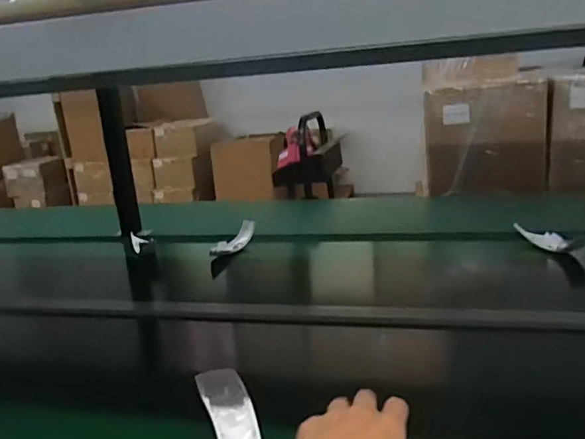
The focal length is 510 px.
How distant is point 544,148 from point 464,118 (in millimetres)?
272

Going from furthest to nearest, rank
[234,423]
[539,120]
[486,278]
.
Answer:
[486,278]
[539,120]
[234,423]

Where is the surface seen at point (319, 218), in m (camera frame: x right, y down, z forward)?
(0.112, -0.004, 2.136)

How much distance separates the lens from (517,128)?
1.65 metres

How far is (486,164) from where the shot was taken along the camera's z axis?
1692mm

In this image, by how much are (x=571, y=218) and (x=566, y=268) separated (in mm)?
744

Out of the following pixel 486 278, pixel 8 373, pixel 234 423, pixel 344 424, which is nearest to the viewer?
pixel 344 424

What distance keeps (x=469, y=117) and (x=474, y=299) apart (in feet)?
2.20

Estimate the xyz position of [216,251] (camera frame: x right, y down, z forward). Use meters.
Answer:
(-0.180, 0.076, 1.215)

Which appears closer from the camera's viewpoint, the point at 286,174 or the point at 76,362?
the point at 76,362

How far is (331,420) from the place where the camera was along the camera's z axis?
369 mm

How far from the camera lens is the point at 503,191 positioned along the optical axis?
170.8 centimetres

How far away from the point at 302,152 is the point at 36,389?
1.13 m

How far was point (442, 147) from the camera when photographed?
5.621 feet

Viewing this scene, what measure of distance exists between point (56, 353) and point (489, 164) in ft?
4.79

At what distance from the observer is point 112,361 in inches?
59.92

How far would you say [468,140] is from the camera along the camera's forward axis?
1.68 m

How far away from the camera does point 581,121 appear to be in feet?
5.31

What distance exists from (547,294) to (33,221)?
1.86 meters

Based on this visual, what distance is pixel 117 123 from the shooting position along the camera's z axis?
53.47 inches

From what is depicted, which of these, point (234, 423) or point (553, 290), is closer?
point (234, 423)

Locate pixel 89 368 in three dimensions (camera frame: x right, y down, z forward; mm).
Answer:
(-601, 441, 1520)
